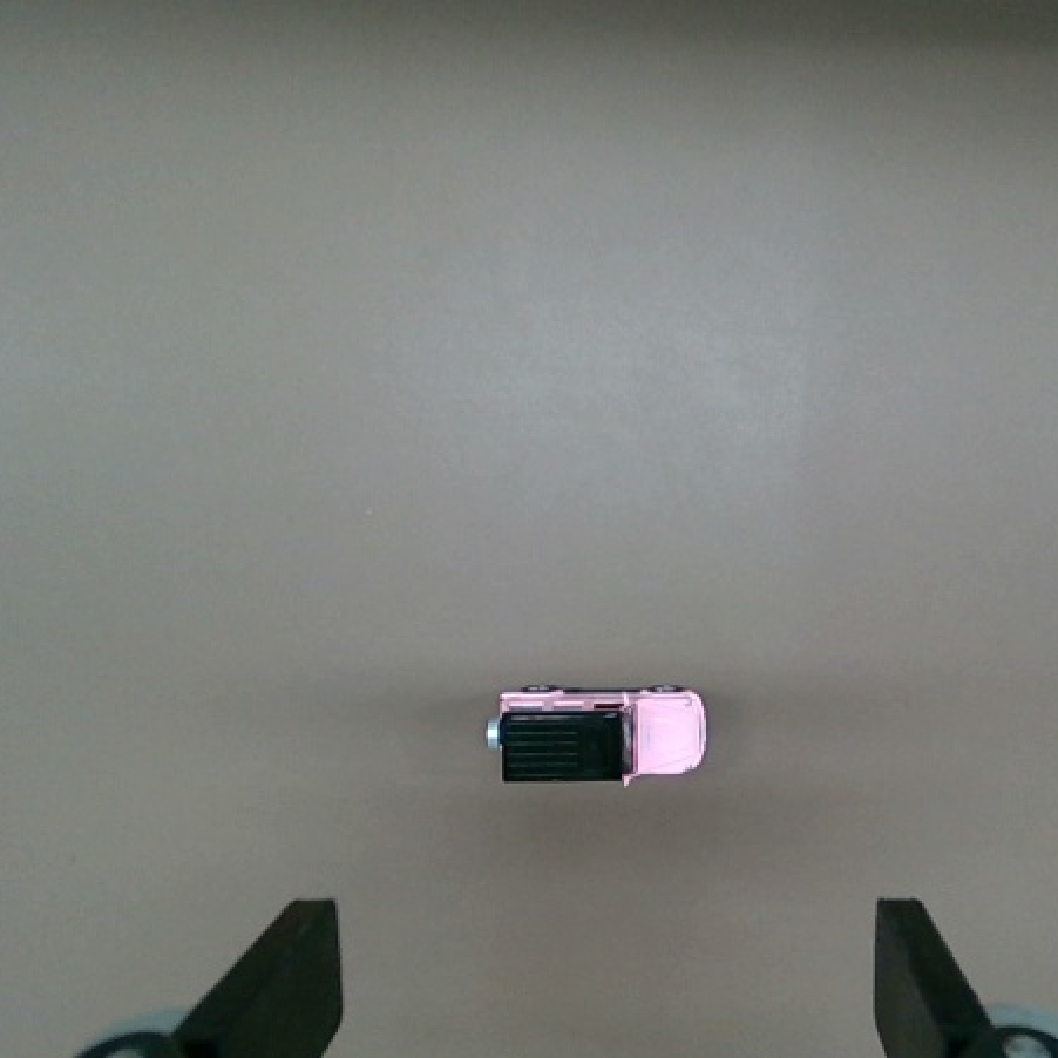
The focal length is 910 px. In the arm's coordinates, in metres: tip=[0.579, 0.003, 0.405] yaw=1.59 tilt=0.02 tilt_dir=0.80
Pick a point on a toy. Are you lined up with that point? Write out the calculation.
Toy: at (604, 740)
Where the gripper would land: (640, 603)
Gap right in the image ≈ -0.022 m
Gap up in the image ≈ -0.073 m
Image right, in the arm's axes = (cos(yaw), sin(yaw)) = (cos(1.59), sin(1.59)) = (-0.019, 1.000)
Image up, in the arm's axes = (-sin(yaw), cos(yaw)) = (-1.000, -0.019)
Move = gap right * image right + gap up * image up = -0.022 * (-0.019, 1.000) + (-0.073) * (-1.000, -0.019) = (0.073, -0.021) m
Goal = tip + move = (0.579, 0.003) + (0.073, -0.021) = (0.652, -0.018) m
Length of the move = sqrt(0.073^2 + (-0.021)^2) = 0.076 m
Lined up (within 0.02 m)? 0.076 >= 0.02, so no
